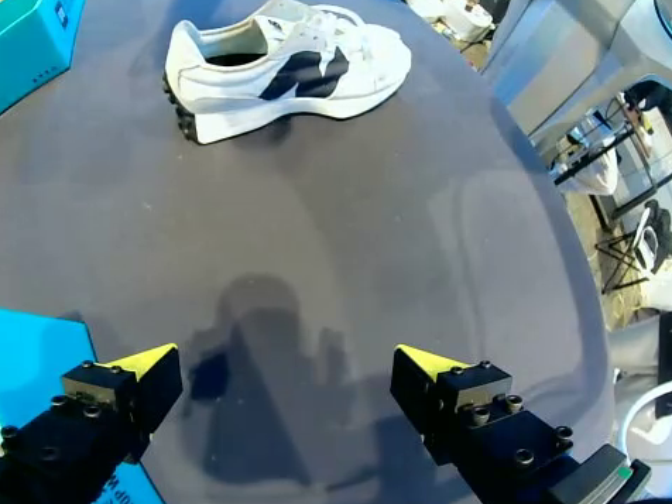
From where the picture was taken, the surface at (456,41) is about 1772 mm away.
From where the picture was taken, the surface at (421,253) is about 292 mm away.
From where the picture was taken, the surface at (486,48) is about 1883 mm away.
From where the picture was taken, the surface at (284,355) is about 239 mm away.
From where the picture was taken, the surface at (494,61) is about 645 mm away.
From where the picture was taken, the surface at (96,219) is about 226 mm away.
